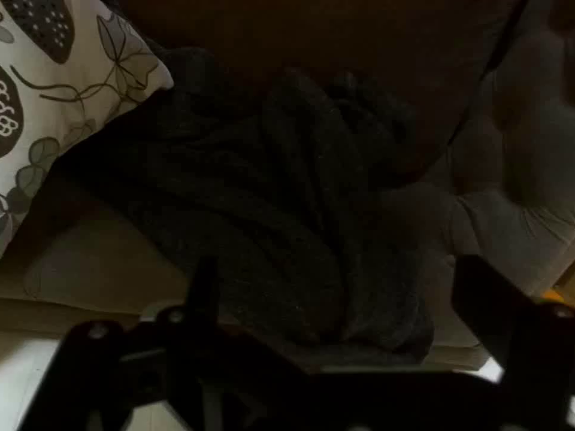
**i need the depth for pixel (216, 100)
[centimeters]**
67.4 cm

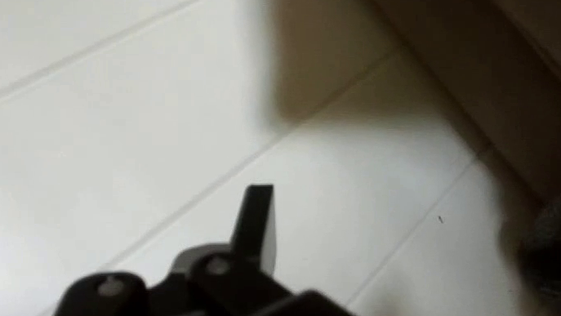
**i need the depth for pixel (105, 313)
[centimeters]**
10.3 cm

